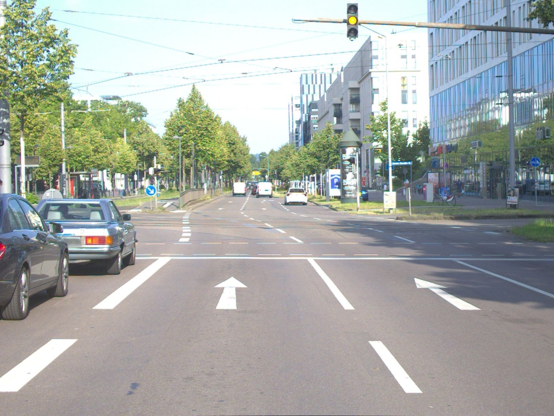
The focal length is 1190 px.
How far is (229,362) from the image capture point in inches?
408

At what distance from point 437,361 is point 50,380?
3.36 metres

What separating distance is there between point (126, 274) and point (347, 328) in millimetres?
7756

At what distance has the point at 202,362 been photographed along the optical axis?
408 inches

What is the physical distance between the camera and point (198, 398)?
8669mm

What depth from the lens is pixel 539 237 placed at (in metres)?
31.8

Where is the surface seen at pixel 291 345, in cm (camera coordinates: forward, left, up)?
(1145, -14, -132)

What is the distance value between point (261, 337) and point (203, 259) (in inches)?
491

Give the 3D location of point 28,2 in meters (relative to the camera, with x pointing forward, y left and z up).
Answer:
(31.87, 6.65, 5.45)

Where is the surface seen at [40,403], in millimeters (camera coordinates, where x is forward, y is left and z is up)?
(8423, 1673, -1368)

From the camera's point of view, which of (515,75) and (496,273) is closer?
(496,273)

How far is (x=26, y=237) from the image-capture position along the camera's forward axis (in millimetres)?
13354

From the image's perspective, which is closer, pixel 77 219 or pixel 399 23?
pixel 77 219

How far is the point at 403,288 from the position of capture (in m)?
17.8

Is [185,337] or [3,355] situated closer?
[3,355]

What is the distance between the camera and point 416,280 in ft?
63.3

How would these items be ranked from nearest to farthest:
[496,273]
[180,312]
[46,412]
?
[46,412]
[180,312]
[496,273]

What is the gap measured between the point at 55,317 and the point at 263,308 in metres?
2.67

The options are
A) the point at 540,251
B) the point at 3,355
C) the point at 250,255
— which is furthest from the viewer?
the point at 540,251

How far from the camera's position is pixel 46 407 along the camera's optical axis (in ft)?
26.8

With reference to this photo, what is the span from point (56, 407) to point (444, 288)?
1039 centimetres

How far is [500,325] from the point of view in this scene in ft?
43.7

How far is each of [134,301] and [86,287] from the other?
2.44 m
